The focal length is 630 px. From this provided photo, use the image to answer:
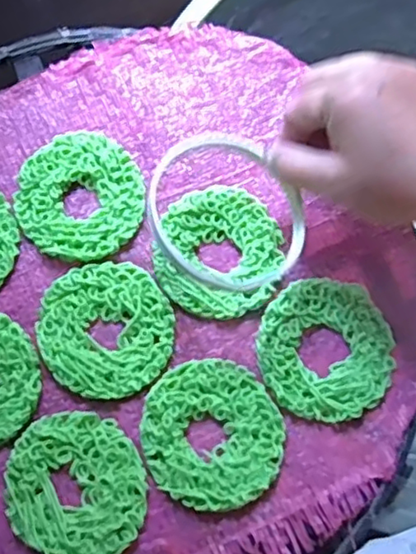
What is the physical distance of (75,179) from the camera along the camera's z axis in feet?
1.25

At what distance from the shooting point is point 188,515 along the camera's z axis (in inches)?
13.65

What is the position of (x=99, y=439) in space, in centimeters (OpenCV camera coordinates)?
(-6.1, 9.1, 34.8)

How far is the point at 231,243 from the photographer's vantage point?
38.5 centimetres

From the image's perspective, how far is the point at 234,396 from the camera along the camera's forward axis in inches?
14.10

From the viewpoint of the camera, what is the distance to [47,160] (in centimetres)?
38.0

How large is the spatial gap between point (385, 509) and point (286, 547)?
0.201 ft

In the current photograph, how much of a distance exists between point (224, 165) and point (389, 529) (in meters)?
0.23

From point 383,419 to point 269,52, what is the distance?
0.24 metres

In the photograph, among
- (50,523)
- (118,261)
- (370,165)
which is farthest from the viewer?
(118,261)

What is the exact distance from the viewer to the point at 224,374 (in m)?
0.36

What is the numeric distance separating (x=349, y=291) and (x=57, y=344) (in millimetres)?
174

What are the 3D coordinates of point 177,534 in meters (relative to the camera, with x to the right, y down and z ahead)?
(-0.017, 0.141, 0.343)

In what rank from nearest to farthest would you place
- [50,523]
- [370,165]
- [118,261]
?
[370,165] → [50,523] → [118,261]

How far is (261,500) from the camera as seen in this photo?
1.147ft

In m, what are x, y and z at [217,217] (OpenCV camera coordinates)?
(0.005, -0.036, 0.384)

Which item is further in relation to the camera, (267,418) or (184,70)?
(184,70)

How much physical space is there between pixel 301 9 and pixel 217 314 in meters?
0.28

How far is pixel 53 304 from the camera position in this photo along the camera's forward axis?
361 mm

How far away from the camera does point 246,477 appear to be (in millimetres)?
345

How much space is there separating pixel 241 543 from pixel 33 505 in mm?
115

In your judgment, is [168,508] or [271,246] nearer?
[168,508]
